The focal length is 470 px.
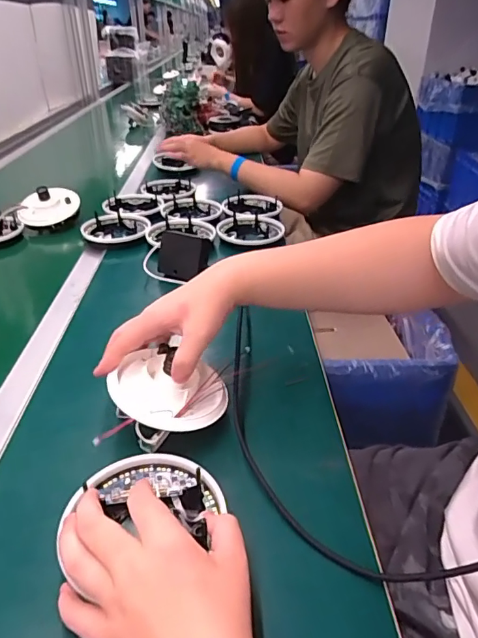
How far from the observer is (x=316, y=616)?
0.361 m

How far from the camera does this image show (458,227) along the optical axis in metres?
0.439

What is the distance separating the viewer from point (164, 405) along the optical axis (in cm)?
48.1

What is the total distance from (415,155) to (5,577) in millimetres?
1166

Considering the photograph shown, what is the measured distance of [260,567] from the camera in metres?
0.390

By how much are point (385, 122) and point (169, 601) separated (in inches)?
41.51

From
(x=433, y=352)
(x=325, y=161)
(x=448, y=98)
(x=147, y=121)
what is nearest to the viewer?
(x=433, y=352)

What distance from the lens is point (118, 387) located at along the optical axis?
0.485 meters

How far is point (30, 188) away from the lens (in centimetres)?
228.2

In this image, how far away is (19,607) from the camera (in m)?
0.356

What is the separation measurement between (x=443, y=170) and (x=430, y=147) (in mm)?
133

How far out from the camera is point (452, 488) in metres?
0.549

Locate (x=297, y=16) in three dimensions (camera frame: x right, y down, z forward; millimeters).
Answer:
(130, -679, 1024)

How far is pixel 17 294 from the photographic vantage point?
49.87 inches

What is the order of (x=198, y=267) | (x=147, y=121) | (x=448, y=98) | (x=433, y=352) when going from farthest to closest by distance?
(x=448, y=98)
(x=147, y=121)
(x=433, y=352)
(x=198, y=267)

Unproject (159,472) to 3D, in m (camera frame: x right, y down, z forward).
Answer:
(-0.074, 0.142, 0.442)

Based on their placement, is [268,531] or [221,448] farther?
[221,448]

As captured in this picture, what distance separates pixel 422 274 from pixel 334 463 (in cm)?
21.2

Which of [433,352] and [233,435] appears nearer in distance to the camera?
[233,435]

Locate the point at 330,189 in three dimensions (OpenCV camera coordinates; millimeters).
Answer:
(216, -307, 1098)

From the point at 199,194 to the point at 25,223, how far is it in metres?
0.489

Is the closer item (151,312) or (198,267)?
(151,312)

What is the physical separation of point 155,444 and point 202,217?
596 mm
